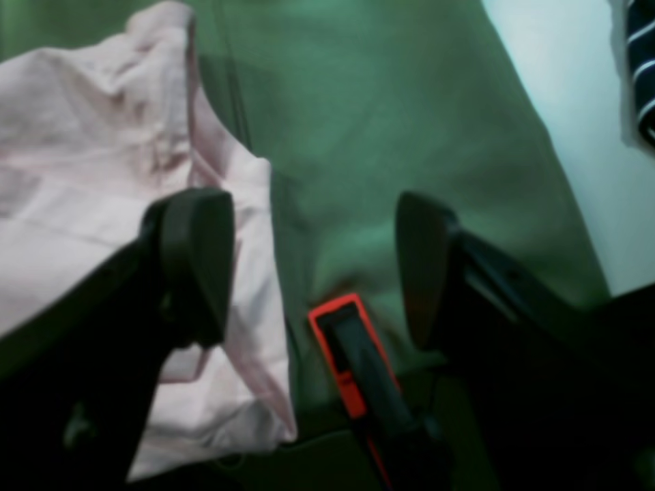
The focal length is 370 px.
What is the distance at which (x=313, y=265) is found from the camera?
198mm

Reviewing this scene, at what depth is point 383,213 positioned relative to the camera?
20.9 cm

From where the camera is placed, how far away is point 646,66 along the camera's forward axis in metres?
0.247

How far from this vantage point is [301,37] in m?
0.236

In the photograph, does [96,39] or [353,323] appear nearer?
[353,323]

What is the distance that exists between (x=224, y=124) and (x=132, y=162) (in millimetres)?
55

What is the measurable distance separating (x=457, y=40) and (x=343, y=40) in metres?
0.074

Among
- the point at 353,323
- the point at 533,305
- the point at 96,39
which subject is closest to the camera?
the point at 533,305

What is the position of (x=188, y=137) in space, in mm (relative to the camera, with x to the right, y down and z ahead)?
(-71, -55, 188)

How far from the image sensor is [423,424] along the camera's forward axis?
145 millimetres

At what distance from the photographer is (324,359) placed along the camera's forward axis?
7.36 inches

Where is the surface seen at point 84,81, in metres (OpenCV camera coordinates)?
(-0.125, -0.084, 0.187)

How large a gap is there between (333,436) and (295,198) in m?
0.123

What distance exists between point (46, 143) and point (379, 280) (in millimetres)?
188

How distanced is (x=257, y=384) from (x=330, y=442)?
4.4 centimetres

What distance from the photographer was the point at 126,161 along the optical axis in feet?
0.624

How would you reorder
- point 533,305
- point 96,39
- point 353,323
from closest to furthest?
point 533,305, point 353,323, point 96,39

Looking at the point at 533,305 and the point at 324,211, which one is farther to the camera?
the point at 324,211

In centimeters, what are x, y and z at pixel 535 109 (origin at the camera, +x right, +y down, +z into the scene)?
(13.0, -8.5, 23.8)

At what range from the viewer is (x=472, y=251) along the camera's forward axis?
0.080 m

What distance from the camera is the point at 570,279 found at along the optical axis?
20.9cm

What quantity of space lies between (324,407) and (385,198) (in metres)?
0.114

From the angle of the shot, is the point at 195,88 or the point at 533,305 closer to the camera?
the point at 533,305
